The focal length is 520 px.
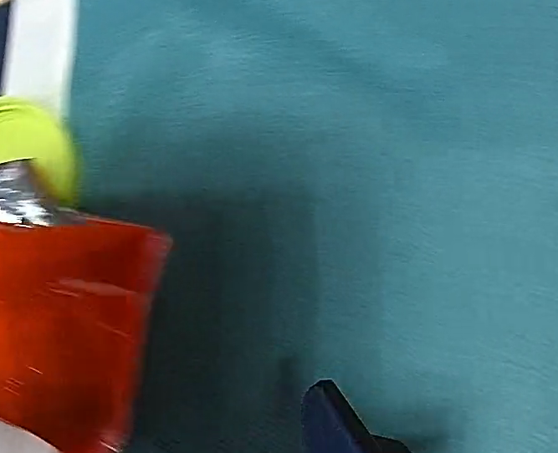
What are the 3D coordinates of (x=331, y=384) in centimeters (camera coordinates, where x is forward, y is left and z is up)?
(11.4, -1.3, -3.5)

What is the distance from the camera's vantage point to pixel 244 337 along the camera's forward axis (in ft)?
0.455

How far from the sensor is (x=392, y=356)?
5.34 inches

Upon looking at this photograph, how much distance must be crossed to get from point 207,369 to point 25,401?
5.1 centimetres

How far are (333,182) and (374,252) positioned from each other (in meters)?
0.022

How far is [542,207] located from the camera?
13.9cm

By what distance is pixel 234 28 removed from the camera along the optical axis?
15.7 cm

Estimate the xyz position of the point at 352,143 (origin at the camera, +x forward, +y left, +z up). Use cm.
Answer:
(14.7, -2.2, 2.4)

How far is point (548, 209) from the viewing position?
0.139m

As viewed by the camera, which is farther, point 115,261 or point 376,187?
point 376,187

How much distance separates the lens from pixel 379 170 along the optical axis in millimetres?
145

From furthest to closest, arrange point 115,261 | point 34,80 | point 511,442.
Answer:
point 34,80 → point 511,442 → point 115,261

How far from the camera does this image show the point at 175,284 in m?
0.142

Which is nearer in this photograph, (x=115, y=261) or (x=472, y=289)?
(x=115, y=261)

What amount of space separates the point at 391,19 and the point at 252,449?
135 millimetres

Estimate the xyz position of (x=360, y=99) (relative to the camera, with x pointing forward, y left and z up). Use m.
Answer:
(0.149, -0.026, 0.037)

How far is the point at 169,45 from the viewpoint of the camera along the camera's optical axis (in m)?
0.157

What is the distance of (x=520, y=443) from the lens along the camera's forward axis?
0.419 feet

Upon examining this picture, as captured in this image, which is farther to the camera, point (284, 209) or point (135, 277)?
point (284, 209)

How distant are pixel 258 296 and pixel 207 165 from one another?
40mm

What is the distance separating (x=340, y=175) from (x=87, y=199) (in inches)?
2.99

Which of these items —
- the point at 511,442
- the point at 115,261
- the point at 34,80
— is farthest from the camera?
the point at 34,80

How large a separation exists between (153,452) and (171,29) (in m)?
0.132
